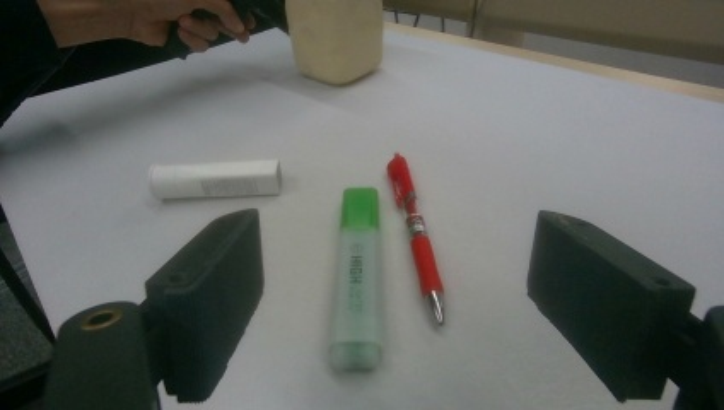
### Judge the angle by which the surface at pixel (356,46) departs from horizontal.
89°

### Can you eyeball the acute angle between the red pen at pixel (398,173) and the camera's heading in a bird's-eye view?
3°

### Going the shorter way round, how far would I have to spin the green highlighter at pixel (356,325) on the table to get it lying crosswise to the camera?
89°

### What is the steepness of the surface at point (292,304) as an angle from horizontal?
0°

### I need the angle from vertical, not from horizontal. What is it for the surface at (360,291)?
88°

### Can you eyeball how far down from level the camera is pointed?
41°

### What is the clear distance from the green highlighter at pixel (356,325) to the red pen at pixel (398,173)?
1.4 cm

